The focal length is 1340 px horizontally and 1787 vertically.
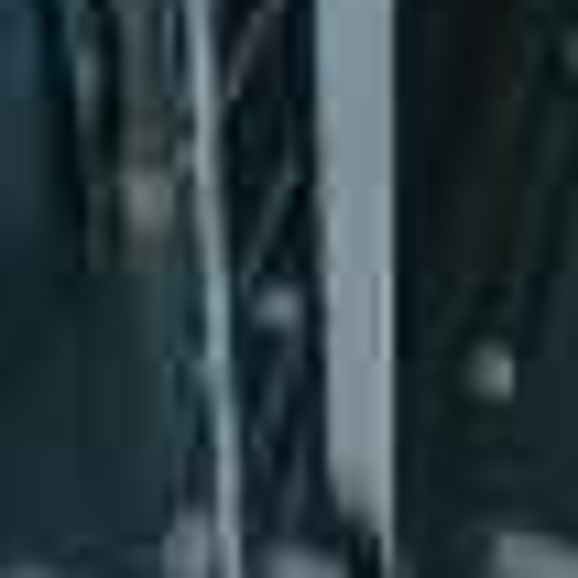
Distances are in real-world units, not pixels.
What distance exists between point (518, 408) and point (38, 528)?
10.0 centimetres

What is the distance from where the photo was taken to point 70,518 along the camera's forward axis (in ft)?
0.883

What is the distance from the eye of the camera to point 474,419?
0.919 ft

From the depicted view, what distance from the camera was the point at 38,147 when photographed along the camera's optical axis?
0.301 meters

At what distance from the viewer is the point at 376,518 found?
241 millimetres

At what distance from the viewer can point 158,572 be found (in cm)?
26.3

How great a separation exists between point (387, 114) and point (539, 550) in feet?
0.292

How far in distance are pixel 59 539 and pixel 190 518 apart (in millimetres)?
26

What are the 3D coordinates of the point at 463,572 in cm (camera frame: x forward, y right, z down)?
(26.0, 3.3, 4.0)

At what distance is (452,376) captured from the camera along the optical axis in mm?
278

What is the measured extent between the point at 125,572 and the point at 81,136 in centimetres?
8.7

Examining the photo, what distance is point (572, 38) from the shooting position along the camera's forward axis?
0.350 m

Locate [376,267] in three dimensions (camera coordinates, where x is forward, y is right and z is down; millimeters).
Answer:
(215, 14, -3)

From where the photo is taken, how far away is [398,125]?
0.211 metres

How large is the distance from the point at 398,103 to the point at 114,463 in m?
0.099

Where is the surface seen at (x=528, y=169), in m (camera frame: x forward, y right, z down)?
(0.320, 0.055, -0.021)

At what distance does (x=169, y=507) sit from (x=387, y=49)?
0.335ft

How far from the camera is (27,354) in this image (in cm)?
29.3
